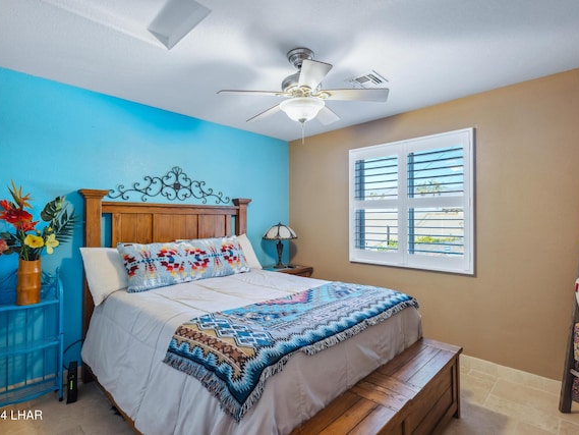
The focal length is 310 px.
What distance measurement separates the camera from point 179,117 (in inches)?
131

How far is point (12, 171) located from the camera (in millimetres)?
2397

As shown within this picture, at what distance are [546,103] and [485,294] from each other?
1644mm

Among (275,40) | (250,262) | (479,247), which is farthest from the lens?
(250,262)

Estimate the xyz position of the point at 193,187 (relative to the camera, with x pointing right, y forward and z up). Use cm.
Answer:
(-105, 345, 32)

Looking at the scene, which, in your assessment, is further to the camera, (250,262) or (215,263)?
(250,262)

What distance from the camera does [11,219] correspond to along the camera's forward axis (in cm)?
215

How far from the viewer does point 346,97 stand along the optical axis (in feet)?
7.03

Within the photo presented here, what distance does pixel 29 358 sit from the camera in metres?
2.44

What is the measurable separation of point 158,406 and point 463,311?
2620mm

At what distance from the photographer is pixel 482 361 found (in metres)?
2.75

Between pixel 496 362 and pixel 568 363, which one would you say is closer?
pixel 568 363

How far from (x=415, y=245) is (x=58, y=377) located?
327 cm

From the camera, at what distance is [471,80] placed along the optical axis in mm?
2531

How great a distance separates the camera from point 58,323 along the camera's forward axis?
7.86 feet

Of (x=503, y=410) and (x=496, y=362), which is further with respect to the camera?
(x=496, y=362)

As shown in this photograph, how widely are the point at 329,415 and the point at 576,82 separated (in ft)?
9.47

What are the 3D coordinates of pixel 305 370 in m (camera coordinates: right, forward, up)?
(0.08, 1.44, -0.70)

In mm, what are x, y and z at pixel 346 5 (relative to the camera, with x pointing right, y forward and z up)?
(306, 1667, 1133)

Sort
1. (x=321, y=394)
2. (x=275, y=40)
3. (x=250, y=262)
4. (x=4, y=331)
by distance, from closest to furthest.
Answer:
1. (x=321, y=394)
2. (x=275, y=40)
3. (x=4, y=331)
4. (x=250, y=262)

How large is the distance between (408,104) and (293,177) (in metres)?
1.86

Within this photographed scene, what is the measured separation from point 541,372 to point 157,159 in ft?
12.7

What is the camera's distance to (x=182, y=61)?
225cm
